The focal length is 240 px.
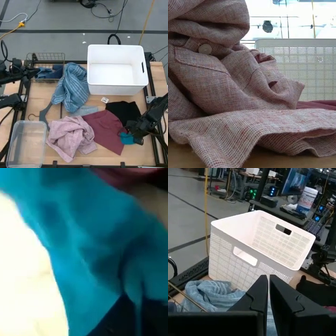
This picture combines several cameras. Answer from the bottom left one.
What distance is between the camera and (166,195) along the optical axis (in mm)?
93

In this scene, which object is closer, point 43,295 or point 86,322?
point 86,322

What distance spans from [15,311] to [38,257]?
55 millimetres

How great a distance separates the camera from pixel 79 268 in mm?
100

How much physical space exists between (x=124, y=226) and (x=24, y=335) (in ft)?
0.424

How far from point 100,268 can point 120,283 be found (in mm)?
10

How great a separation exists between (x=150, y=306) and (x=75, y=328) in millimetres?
39

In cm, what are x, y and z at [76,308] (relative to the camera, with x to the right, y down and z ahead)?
(-0.3, 2.5, 10.6)

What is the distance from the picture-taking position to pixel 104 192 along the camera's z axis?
90 mm

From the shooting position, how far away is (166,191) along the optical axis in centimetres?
9.3

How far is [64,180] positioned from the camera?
0.299 feet

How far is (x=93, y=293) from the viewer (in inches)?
3.93

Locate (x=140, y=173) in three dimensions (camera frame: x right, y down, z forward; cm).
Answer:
(2.2, -3.0, 9.0)

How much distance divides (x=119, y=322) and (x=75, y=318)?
0.128ft

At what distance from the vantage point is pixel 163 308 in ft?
0.271

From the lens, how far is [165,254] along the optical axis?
9.2 centimetres

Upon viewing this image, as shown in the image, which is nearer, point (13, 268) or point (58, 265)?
point (58, 265)

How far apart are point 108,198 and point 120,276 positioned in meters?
0.031

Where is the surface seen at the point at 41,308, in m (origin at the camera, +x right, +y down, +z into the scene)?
(-0.027, 0.037, 0.158)

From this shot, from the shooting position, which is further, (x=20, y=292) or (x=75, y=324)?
(x=20, y=292)

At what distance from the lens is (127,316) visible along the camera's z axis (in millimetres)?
78
